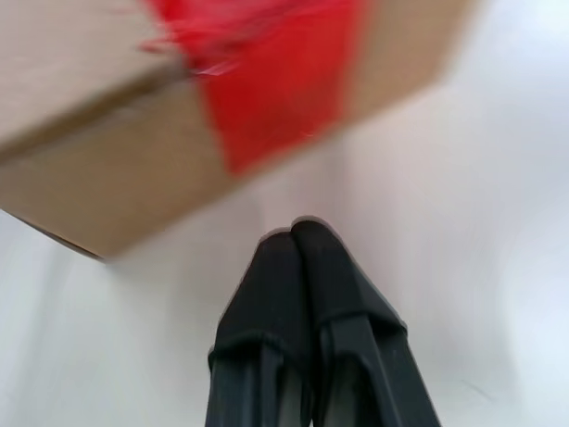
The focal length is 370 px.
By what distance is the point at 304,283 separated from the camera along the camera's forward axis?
0.226ft

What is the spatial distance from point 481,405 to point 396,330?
6.9 centimetres

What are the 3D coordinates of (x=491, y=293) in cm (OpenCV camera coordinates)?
(6.8, 2.6, 11.8)

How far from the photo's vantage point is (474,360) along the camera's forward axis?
111 millimetres

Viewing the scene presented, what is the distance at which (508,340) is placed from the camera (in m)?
0.112

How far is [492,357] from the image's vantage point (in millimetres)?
111

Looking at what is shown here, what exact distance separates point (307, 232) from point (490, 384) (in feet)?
0.258

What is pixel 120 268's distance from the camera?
0.438ft

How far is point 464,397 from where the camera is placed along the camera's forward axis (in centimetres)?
10.8

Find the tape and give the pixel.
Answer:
(284, 88)

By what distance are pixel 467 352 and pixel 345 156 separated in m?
0.078

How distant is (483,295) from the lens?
0.118 meters

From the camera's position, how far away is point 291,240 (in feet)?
0.264

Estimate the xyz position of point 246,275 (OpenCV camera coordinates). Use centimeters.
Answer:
(-0.7, 1.2, 7.1)
